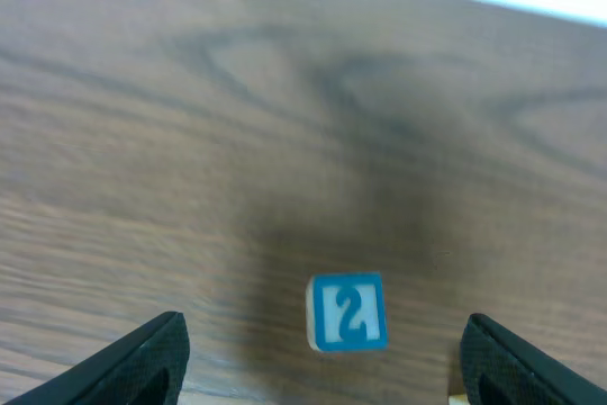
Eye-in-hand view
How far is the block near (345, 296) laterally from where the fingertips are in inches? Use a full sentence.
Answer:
Lining my fingers up with the block near (345, 296) takes a sideways move of 0.4 inches right.
